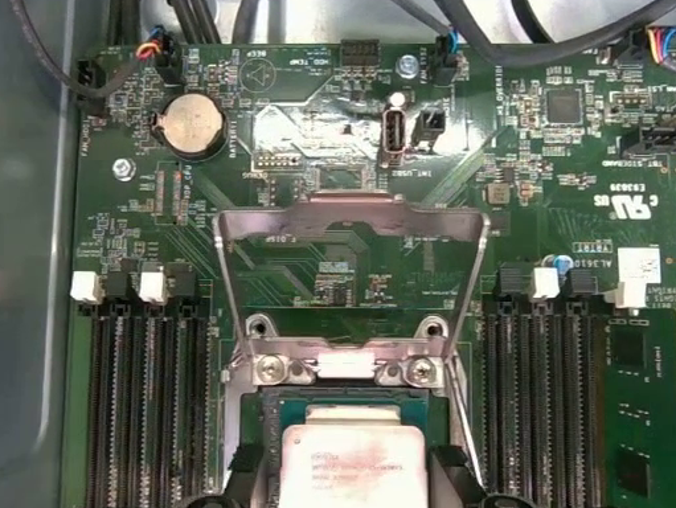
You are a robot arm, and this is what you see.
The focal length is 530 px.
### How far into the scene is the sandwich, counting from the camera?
I don't see the sandwich anywhere in the frame.

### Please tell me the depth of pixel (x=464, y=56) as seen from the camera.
178 mm.

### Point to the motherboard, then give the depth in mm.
(x=560, y=176), 174 mm

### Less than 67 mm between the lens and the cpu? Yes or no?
No.

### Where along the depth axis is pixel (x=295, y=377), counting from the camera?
159 mm.

